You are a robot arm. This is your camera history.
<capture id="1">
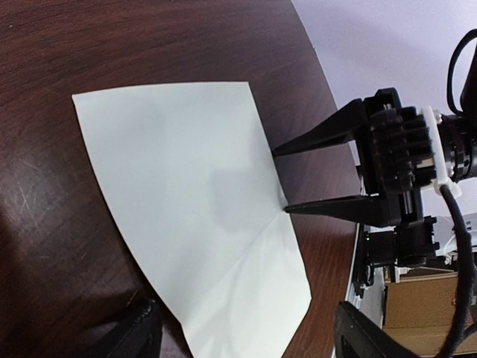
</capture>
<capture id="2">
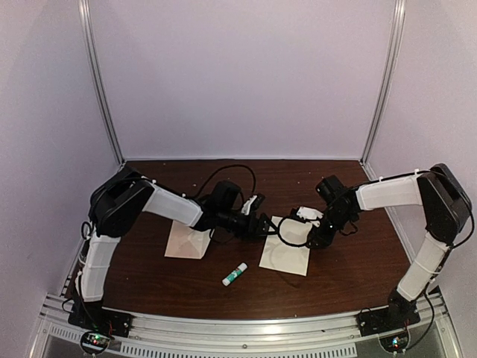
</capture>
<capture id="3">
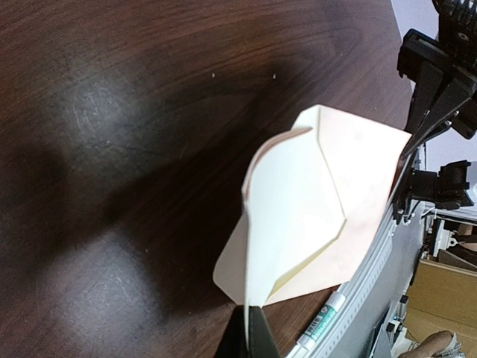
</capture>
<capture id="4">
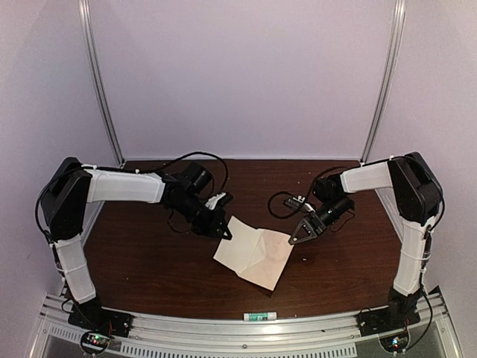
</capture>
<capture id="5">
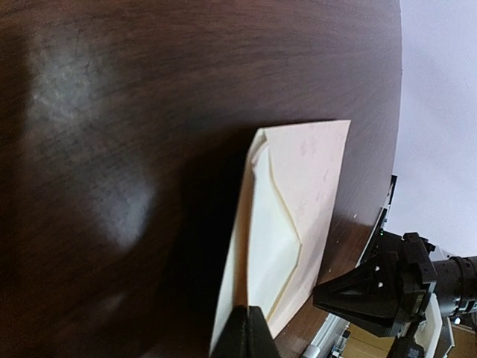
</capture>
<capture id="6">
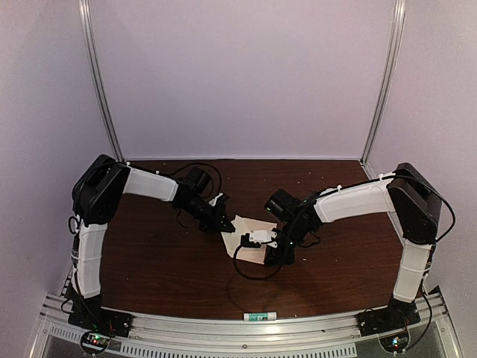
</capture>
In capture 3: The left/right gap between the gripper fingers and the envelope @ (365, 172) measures 7.9 cm to the right.
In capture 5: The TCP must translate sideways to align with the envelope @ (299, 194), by 2.8 cm to the right.
